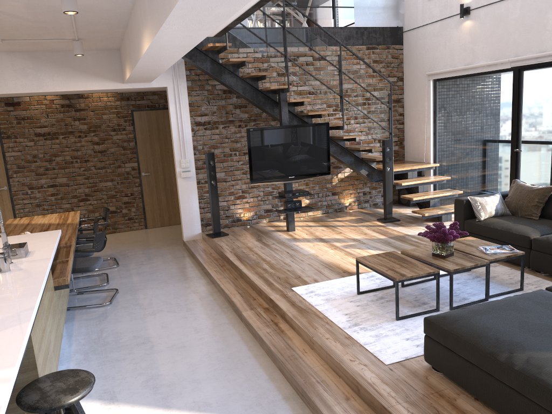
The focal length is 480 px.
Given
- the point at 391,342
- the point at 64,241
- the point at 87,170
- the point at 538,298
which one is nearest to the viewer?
the point at 538,298

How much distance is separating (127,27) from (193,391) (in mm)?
3695

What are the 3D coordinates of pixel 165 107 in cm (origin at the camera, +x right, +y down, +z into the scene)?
(-196, -189, 847)

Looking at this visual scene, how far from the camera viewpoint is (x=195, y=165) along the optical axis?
7.06 meters

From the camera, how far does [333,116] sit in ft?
25.3

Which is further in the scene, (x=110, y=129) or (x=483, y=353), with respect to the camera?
(x=110, y=129)

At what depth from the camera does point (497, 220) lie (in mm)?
5171

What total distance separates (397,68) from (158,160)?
442cm

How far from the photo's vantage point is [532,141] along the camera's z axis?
19.5ft

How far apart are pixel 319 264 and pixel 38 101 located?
5.52 metres

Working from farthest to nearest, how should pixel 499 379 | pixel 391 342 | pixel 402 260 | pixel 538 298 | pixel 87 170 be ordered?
pixel 87 170 > pixel 402 260 > pixel 391 342 > pixel 538 298 > pixel 499 379

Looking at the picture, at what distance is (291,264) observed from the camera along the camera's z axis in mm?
5390

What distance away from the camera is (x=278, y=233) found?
22.4 ft

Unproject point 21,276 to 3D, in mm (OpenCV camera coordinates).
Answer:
(-1703, 419, 3203)

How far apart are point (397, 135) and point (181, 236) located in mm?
4052

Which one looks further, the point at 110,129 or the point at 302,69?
the point at 110,129

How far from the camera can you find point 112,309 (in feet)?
16.3

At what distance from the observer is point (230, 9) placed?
8.44ft

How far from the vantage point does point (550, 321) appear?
2.76 metres

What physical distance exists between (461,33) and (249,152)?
3.43 meters

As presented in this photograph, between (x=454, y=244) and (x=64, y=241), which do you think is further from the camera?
(x=64, y=241)

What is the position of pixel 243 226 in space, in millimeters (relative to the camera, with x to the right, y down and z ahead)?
(-499, 192, 7442)

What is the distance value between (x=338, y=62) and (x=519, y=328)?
15.6 ft
